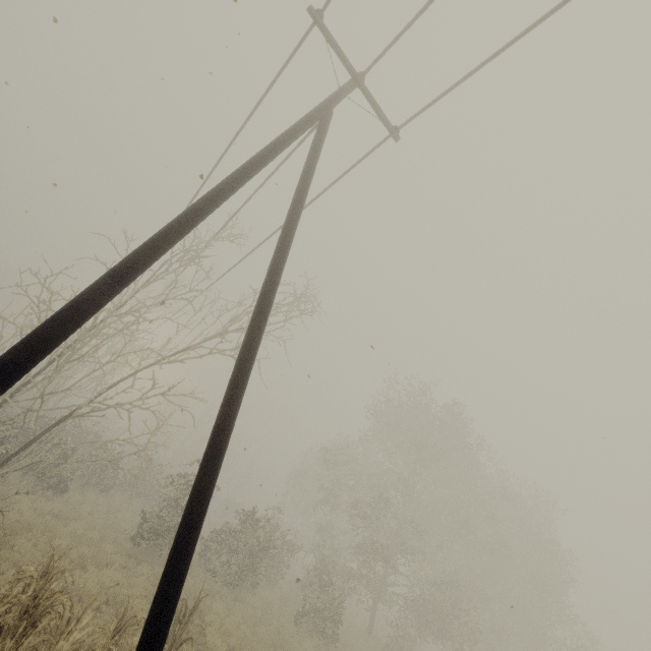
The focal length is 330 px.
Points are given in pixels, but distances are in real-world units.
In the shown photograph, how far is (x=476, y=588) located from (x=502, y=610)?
394cm

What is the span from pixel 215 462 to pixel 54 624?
4.88 metres

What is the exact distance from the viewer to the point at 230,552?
55.7 ft

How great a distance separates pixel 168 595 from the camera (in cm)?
340

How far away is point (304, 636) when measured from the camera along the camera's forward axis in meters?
15.3

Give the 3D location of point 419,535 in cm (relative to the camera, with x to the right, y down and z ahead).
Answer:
(621, 1385, 2147)

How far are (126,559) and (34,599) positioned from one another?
28.5ft

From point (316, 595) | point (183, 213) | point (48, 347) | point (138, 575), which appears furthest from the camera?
point (316, 595)

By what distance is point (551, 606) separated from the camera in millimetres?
20922

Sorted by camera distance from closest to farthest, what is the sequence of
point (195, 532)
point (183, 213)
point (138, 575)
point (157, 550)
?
1. point (195, 532)
2. point (183, 213)
3. point (138, 575)
4. point (157, 550)

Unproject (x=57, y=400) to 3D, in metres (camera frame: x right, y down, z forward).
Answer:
(-18.93, 5.28, 22.98)

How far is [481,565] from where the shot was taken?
79.7ft

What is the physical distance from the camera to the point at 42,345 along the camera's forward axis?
10.3 feet

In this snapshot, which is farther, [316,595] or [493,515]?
[493,515]

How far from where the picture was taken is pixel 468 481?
24.7m

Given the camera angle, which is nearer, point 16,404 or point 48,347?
point 48,347

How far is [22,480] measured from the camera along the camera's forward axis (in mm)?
15234

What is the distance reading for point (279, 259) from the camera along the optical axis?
496 cm

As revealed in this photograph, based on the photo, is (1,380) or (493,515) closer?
(1,380)

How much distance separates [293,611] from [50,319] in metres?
20.6

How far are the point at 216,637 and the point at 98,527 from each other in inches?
325

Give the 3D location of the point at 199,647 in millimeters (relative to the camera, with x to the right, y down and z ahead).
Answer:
(-3817, 9782, 9891)
